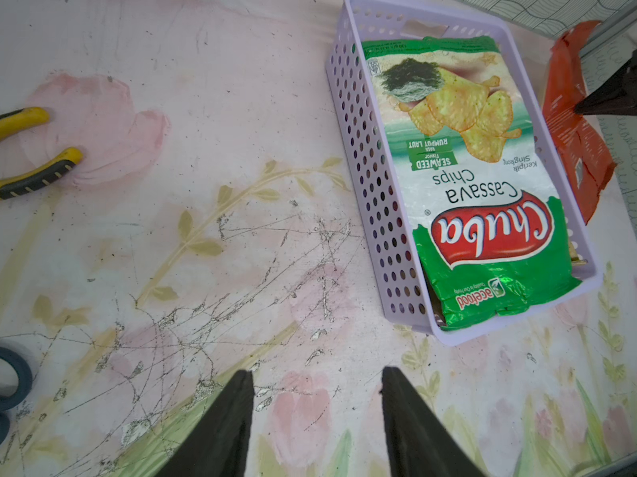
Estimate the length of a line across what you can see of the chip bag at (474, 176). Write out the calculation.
Real span ≈ 28.1 cm
Opposite edges: (438, 38), (511, 314)
Apparent span = √((511 - 438)² + (314 - 38)²) = 285 px
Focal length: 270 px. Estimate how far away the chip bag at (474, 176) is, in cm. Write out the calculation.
Distance = focal length × real span / apparent span = 270 × 28.1 / 285 = 26.6 cm
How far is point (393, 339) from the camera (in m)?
0.291
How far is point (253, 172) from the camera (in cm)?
28.4
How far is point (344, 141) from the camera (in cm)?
32.2
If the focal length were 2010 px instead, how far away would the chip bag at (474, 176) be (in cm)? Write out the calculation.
Distance = focal length × real span / apparent span = 2010 × 28.1 / 285 = 198.2 cm
